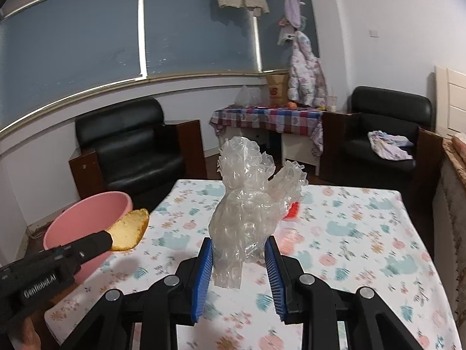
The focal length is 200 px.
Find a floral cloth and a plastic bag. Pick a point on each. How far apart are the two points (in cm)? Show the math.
Floral cloth: at (351, 236), depth ≈ 27.4 cm
Plastic bag: at (253, 204), depth ≈ 12.0 cm
Offset in the image plane ≈ 17.7 cm
Depth offset = 27.4 − 12.0 = 15.4 cm
Straight-line distance = √(offset in the image plane² + depth offset²) = √(17.7² + 15.4²) = 23.5 cm
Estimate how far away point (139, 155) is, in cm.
136.3
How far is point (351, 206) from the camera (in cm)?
34.4
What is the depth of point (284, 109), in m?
1.667
